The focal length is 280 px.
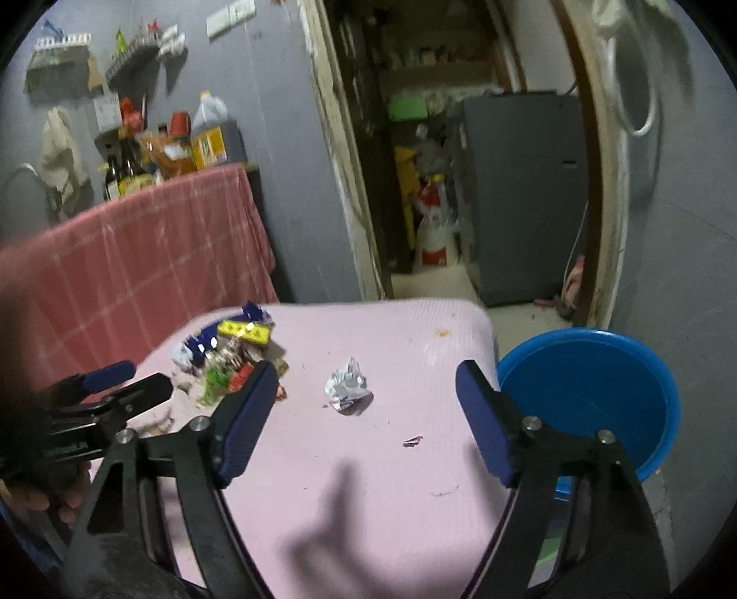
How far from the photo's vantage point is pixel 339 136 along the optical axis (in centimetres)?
60.1

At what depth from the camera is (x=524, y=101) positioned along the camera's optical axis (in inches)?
27.44

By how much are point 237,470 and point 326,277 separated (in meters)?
0.727

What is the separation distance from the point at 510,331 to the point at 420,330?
858 mm

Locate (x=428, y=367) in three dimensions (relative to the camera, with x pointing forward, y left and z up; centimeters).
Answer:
(22.9, -5.5, -6.4)

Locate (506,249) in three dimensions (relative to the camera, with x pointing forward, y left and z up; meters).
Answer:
(0.975, -0.549, 0.164)

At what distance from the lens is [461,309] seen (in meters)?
0.304

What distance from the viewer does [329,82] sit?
0.536 meters

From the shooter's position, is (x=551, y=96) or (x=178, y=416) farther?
(x=551, y=96)

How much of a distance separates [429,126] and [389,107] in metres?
0.301

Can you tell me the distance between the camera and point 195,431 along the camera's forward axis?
66mm

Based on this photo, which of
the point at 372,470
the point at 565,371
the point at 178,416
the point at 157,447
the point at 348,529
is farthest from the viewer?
the point at 565,371

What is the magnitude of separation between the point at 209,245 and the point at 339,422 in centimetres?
45.7

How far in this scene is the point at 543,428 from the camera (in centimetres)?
6.6

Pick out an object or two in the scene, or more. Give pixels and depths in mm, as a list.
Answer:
- crumpled paper [348, 386]: 213 mm
- blue bucket [594, 392]: 321 mm

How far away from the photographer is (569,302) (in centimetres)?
91.3

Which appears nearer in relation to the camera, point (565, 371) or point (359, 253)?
point (565, 371)

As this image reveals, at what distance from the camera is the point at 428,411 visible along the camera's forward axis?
0.189 metres
